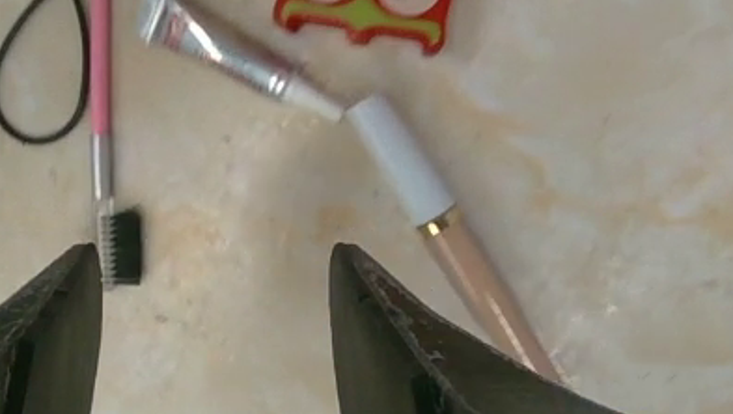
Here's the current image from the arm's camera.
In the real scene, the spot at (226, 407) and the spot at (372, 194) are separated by 3 inches, point to point.
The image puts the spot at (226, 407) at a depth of 10 inches.
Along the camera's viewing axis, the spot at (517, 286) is 10 inches out.
